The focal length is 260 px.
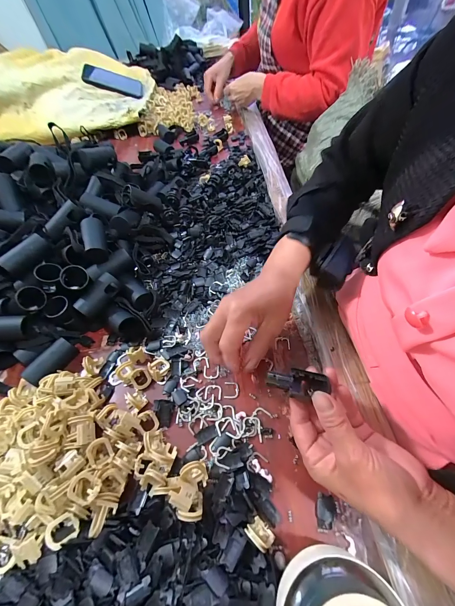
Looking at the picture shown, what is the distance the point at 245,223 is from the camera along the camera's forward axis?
445 millimetres

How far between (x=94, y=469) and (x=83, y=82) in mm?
977

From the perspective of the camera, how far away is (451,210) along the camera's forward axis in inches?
6.01

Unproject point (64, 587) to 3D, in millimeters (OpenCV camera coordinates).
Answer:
(-123, 215, 196)

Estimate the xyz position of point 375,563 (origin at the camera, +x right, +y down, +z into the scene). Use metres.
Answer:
(0.115, 0.203, 0.203)

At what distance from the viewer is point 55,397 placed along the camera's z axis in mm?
298

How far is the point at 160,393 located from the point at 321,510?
19.6 cm

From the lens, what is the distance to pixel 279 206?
46.9 centimetres

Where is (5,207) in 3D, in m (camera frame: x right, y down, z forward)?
(-0.366, -0.157, 0.428)

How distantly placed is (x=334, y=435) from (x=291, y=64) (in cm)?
80.0

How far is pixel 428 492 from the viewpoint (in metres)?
0.18

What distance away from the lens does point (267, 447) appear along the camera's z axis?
263mm

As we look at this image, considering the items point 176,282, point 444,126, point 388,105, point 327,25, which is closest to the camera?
point 444,126

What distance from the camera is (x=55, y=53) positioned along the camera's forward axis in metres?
0.80

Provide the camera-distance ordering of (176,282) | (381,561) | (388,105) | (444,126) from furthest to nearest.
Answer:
(176,282) → (388,105) → (381,561) → (444,126)

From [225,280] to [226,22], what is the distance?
142.4 cm

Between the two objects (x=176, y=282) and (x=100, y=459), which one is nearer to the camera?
(x=100, y=459)

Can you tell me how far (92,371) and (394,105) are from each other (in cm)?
43.1

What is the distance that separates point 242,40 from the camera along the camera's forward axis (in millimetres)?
733

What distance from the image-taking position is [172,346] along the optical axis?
0.34 metres

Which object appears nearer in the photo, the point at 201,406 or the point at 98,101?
the point at 201,406

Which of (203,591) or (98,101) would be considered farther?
(98,101)

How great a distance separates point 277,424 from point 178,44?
125.7 centimetres
